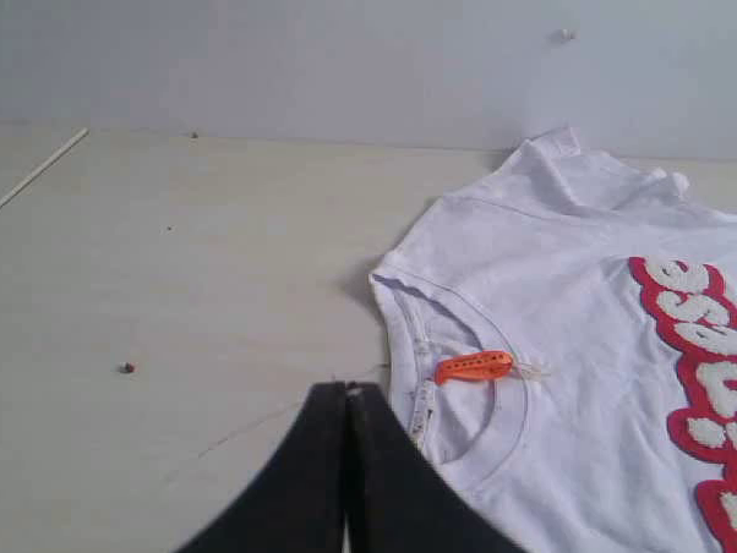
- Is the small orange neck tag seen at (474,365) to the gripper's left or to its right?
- right
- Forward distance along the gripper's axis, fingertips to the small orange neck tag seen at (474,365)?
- 223 mm
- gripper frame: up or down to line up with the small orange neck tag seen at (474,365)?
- down
